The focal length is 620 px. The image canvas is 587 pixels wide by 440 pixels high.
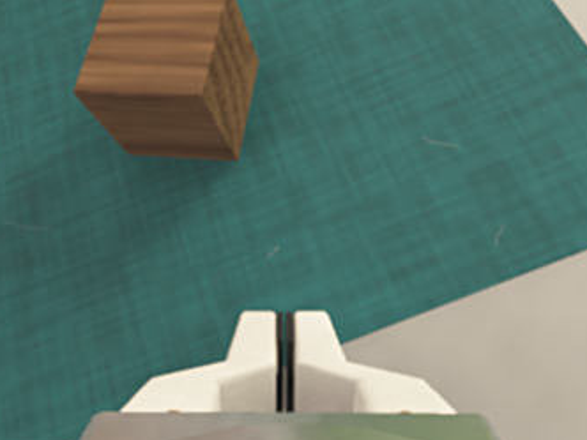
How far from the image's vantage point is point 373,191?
0.884ft

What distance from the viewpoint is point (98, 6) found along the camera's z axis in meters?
0.342

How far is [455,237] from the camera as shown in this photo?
0.838 feet

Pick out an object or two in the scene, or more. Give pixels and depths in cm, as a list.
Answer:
- cube (170, 71): 24.3 cm

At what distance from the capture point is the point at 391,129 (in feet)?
0.915

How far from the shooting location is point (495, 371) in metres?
0.235

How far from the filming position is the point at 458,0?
29.9 cm

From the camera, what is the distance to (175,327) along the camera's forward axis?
0.861 feet

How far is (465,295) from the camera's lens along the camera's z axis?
246mm
